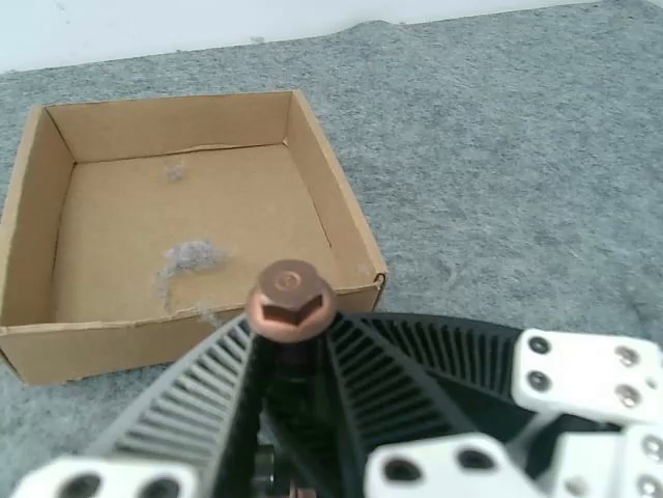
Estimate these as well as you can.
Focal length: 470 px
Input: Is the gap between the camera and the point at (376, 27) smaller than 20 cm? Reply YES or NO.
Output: NO
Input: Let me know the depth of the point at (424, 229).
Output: 23.4 cm
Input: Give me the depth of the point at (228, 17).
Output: 36.6 cm
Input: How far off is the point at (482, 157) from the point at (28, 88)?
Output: 29.5 cm
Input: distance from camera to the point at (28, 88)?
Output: 31.0 cm
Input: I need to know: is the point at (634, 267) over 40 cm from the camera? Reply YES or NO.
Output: NO
